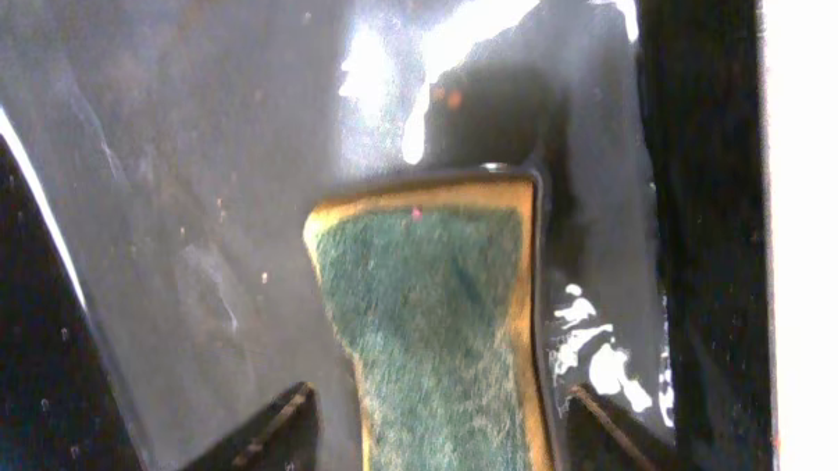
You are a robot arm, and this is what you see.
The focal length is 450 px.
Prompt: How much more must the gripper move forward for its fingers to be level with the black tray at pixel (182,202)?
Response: 4.7 centimeters

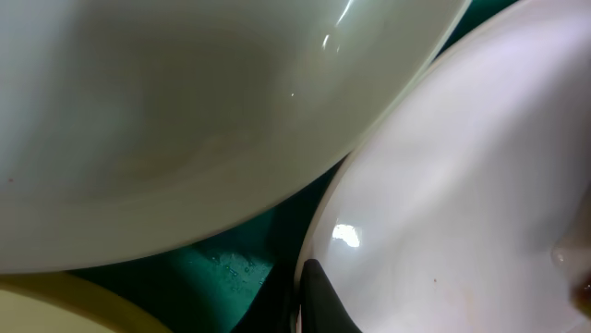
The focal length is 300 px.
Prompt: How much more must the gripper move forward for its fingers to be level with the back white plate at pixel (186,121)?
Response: 0.8 centimeters

